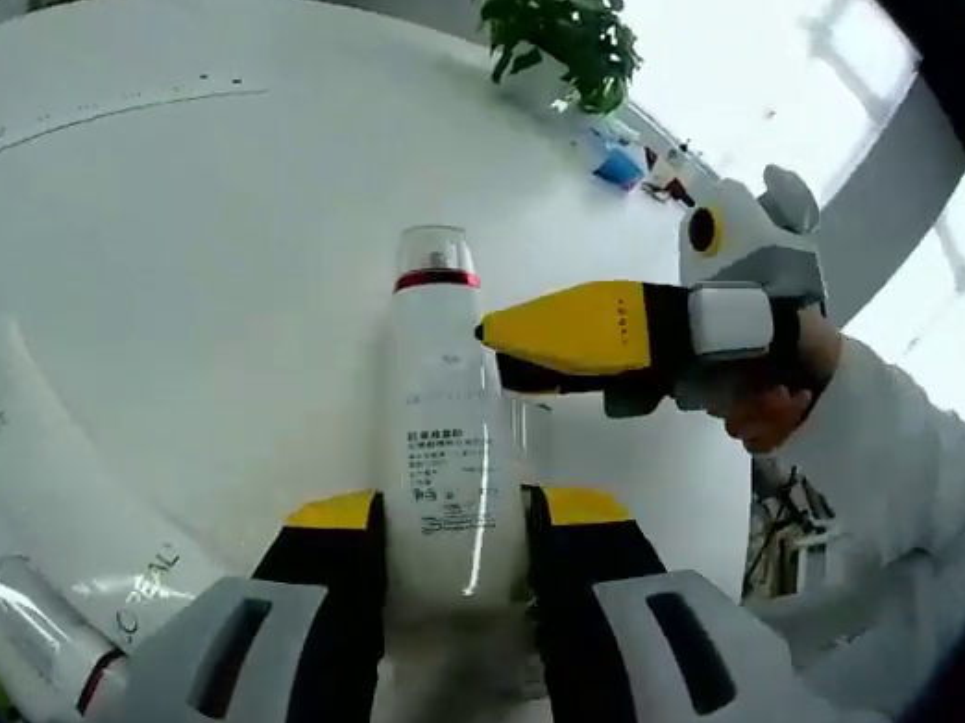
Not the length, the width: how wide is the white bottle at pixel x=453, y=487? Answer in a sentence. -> The estimated width of the white bottle at pixel x=453, y=487 is 34 mm.
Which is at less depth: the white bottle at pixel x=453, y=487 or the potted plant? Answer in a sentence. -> Comparing the white bottle at pixel x=453, y=487 with the potted plant, the nearer to the camera is the white bottle.
